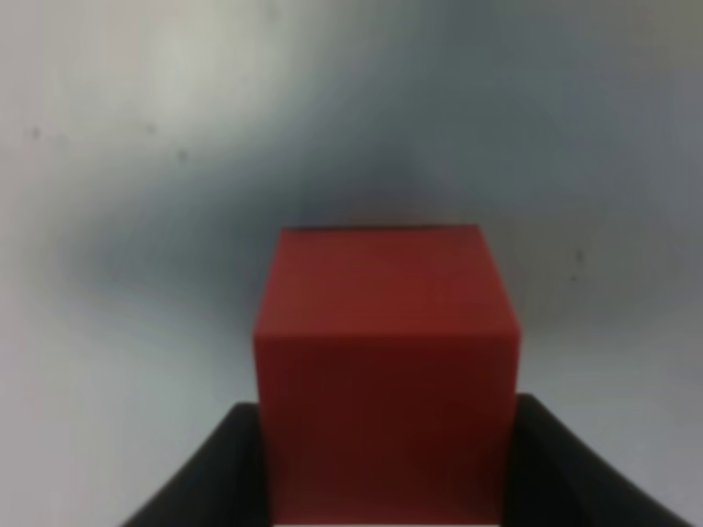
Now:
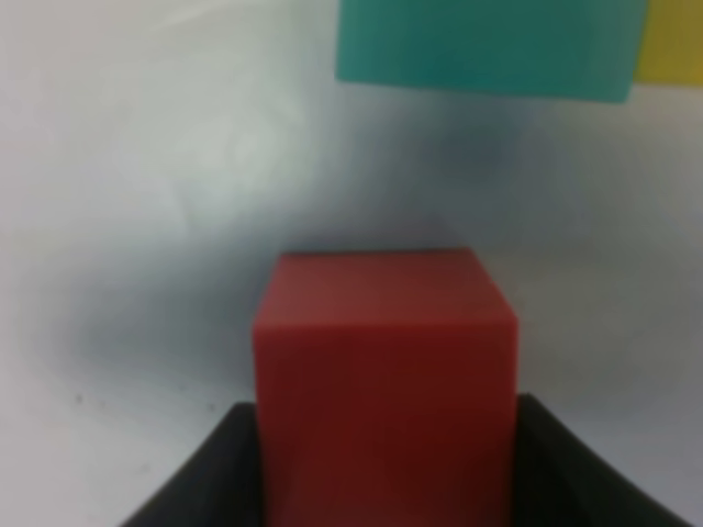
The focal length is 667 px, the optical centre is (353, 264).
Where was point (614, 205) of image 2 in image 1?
out of view
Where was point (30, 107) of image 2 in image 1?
out of view
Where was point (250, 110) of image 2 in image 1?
out of view
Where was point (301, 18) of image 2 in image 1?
out of view
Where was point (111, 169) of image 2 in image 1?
out of view
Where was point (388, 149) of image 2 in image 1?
out of view
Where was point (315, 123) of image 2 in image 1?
out of view
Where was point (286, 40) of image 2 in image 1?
out of view
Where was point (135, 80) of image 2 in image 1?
out of view
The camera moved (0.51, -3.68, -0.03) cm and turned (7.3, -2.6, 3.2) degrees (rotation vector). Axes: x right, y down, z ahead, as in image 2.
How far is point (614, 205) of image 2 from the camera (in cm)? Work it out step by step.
In image 1: out of view, so can't triangulate
Depth ~ 14.5 cm
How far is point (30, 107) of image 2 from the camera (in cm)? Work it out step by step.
In image 1: out of view, so can't triangulate
Depth ~ 13.7 cm
